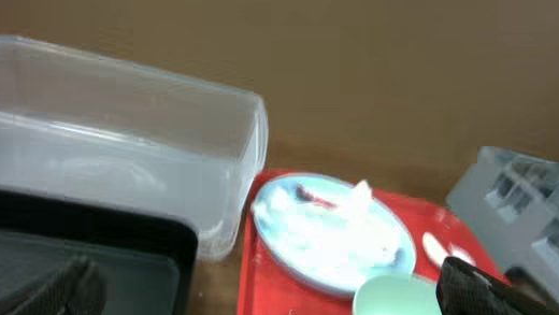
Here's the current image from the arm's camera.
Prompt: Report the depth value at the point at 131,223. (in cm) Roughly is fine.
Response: 29 cm

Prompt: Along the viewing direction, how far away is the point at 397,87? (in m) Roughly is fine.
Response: 0.61 m

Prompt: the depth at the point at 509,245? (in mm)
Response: 432 mm

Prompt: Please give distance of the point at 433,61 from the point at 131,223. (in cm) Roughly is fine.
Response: 54 cm

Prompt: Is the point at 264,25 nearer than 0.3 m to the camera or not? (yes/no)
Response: No

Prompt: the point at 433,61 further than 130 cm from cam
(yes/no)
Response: No

